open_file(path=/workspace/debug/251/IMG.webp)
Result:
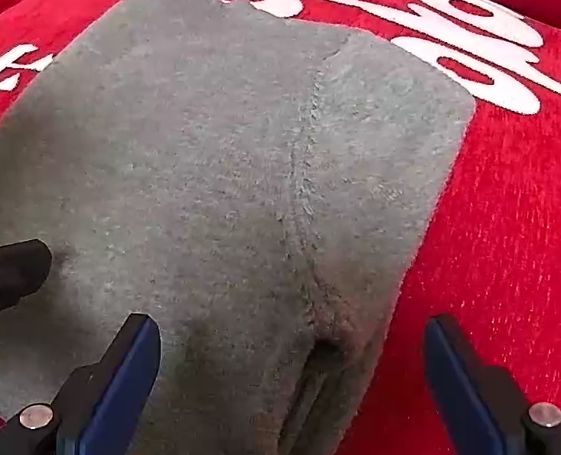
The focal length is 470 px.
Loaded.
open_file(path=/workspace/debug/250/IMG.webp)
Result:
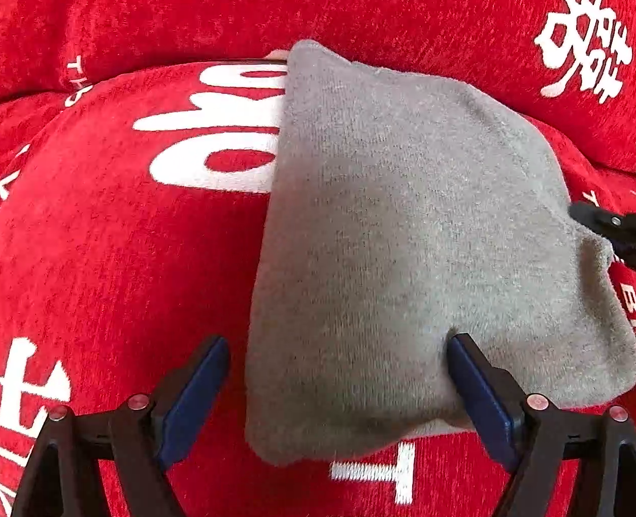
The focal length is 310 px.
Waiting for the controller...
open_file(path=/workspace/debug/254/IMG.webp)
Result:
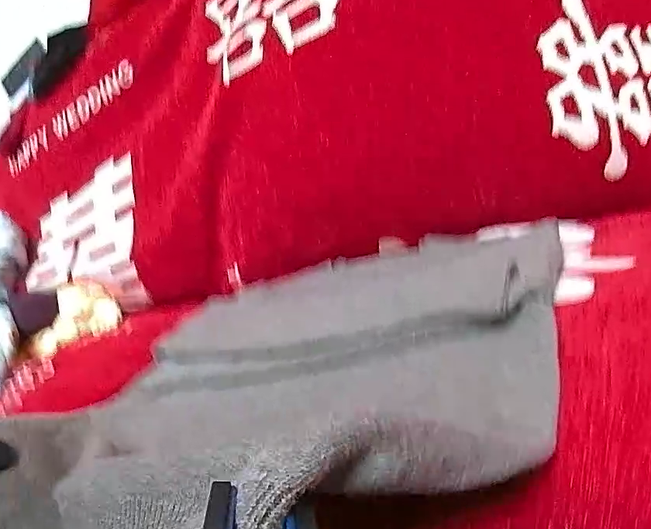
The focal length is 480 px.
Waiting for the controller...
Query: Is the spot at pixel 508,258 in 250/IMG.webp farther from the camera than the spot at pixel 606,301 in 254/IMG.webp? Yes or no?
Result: no
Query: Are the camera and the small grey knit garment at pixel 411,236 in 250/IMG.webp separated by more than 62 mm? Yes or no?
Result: yes
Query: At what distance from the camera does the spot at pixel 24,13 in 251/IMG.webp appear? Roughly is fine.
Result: 361 mm
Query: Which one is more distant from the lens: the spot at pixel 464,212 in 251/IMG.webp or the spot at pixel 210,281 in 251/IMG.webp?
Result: the spot at pixel 464,212 in 251/IMG.webp
